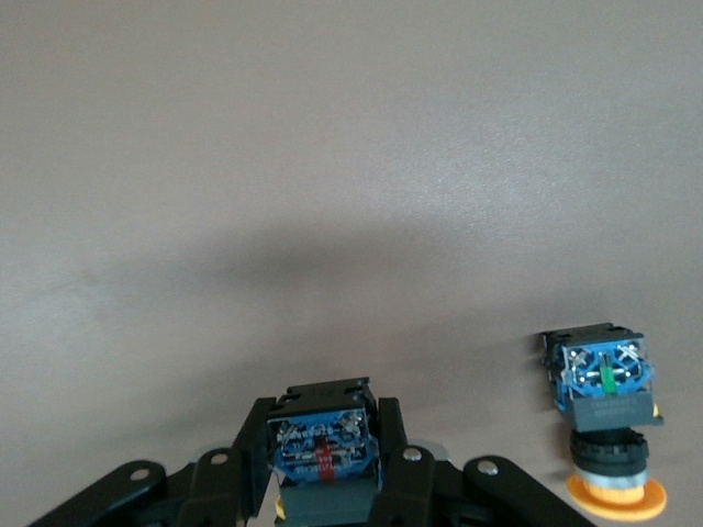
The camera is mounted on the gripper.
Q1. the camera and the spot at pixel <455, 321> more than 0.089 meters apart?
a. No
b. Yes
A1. b.

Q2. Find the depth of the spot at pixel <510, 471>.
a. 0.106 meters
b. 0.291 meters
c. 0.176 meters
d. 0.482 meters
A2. a.

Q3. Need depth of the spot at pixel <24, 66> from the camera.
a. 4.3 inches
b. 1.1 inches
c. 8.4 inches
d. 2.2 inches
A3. c.

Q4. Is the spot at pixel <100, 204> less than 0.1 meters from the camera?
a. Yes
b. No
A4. b.

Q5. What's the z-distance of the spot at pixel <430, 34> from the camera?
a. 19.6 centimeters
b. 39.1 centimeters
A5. a.

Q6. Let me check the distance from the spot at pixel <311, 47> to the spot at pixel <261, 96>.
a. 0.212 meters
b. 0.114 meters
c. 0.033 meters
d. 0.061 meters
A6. c.

